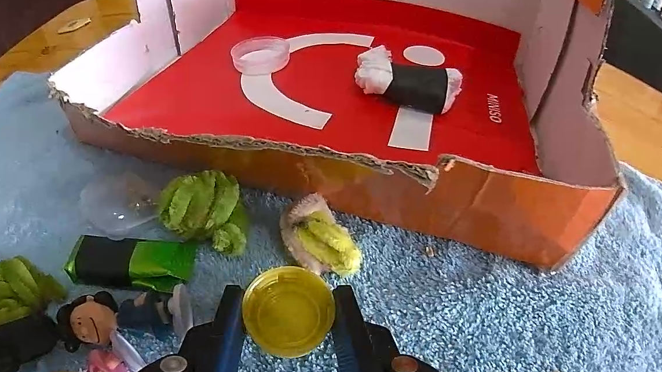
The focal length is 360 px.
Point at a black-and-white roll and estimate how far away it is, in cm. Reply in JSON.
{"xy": [410, 83], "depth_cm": 18.9}
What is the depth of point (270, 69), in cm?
22.7
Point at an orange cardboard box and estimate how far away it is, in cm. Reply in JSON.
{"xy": [490, 206], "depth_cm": 10.4}
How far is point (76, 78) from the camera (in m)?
0.18
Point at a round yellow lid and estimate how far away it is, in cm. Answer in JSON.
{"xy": [288, 313], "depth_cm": 11.6}
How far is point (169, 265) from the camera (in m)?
0.13
